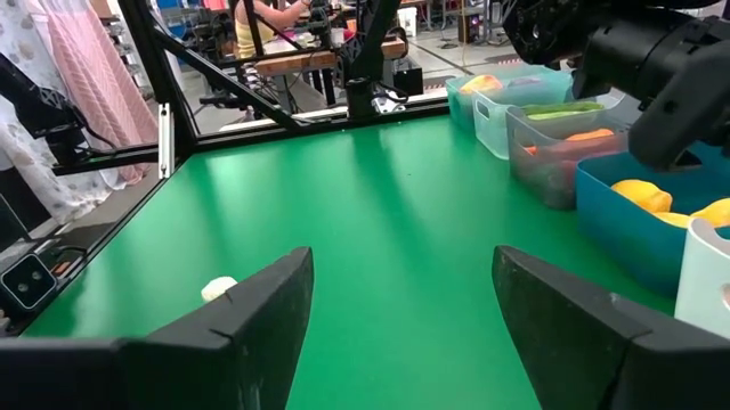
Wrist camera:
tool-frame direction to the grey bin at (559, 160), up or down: down
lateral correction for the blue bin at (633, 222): right
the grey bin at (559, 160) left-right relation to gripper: right
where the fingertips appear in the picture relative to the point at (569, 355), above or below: above
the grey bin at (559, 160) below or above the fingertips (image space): above
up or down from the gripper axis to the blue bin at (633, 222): down
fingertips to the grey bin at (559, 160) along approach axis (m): 0.270
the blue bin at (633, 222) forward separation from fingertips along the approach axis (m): 0.165
